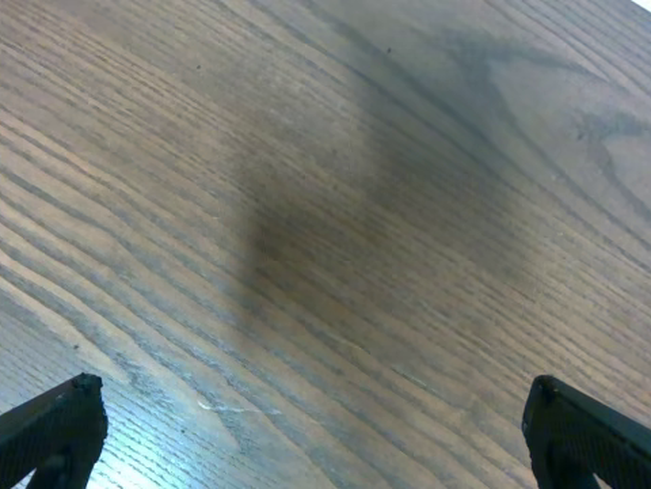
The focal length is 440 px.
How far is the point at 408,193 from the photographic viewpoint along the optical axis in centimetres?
24.4

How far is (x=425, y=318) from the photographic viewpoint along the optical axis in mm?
233

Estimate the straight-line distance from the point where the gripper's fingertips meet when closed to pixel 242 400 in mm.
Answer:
128

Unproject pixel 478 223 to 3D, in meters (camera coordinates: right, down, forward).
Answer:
(0.084, -0.012, 0.248)

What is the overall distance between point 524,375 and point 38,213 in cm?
26.2

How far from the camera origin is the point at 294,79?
24.6 centimetres

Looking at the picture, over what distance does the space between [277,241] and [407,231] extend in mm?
70

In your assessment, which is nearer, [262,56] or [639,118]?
[262,56]

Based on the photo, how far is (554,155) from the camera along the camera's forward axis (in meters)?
0.263

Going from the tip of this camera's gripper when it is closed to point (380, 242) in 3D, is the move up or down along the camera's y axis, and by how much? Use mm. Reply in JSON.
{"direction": "up", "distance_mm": 35}

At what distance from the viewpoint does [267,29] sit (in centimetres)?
24.9

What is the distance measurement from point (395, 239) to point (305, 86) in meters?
0.099

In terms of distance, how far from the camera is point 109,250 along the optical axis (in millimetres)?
213

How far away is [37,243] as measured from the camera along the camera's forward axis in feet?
0.684

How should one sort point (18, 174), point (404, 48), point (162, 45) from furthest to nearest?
point (404, 48), point (162, 45), point (18, 174)

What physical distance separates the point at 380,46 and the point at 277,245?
0.133 m

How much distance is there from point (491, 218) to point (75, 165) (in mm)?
224

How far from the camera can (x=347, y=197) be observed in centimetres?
23.8

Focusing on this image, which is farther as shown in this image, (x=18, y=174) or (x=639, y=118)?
(x=639, y=118)

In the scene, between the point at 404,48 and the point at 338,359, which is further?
the point at 404,48

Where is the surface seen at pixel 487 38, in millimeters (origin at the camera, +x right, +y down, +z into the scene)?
(99, -125, 271)

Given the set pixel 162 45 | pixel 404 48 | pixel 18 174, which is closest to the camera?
pixel 18 174

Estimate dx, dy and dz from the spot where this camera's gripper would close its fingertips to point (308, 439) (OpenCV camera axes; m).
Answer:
(-0.004, 0.060, 0.117)

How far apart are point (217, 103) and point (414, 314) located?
0.505 ft

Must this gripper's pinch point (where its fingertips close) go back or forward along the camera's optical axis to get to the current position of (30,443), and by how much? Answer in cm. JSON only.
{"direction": "back", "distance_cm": 2.5}

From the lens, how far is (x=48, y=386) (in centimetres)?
19.8

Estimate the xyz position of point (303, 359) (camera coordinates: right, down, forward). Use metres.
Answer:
(-0.011, 0.057, 0.219)
